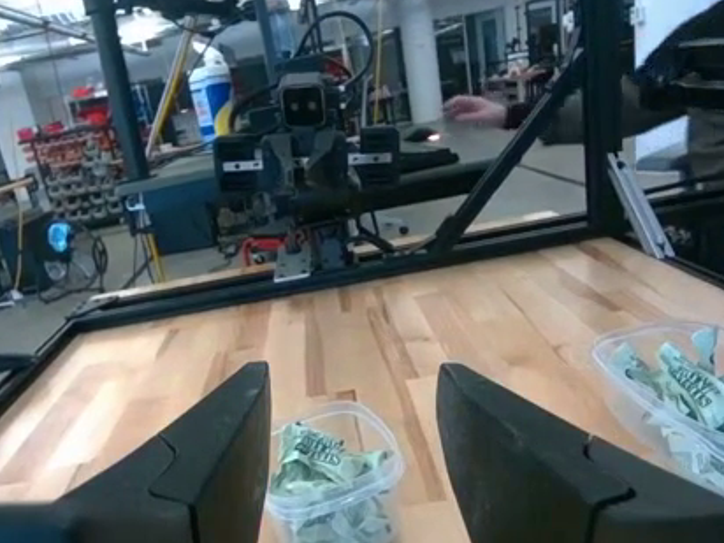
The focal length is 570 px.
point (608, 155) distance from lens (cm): 73.8
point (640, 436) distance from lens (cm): 38.5
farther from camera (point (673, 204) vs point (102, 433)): point (673, 204)
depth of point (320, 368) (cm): 53.4
